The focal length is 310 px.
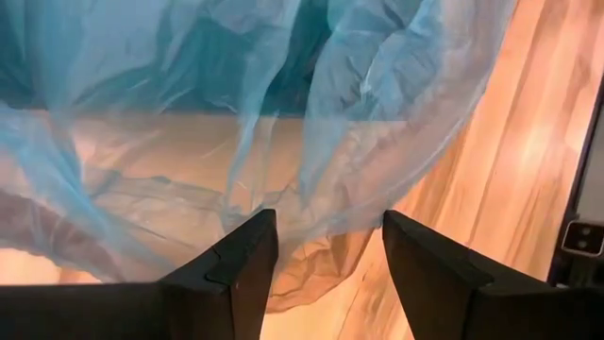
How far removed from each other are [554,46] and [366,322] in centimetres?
48.1

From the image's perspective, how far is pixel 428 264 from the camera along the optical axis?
0.251 ft

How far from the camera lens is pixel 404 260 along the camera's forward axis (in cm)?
8.8

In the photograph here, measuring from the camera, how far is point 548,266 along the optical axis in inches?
16.61

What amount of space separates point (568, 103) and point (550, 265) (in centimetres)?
24.1

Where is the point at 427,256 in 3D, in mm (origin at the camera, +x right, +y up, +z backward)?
(31, -21, -76)

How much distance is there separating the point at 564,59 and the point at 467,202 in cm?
28.2

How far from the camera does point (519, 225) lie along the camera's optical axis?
0.41 metres

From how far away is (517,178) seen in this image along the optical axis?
0.42m

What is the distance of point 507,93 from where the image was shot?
1.387 feet

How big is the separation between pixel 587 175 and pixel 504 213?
0.567 ft

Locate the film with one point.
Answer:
(311,208)

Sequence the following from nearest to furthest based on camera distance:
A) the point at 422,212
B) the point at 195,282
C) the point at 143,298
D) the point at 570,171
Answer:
the point at 143,298 < the point at 195,282 < the point at 422,212 < the point at 570,171

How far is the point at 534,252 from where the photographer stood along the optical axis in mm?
418

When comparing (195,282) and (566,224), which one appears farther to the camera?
(566,224)

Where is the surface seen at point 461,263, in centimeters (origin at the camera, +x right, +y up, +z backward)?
(3.5, -2.0, -6.8)

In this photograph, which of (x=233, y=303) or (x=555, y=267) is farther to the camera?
(x=555, y=267)

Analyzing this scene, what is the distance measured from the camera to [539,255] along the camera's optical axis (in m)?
0.42
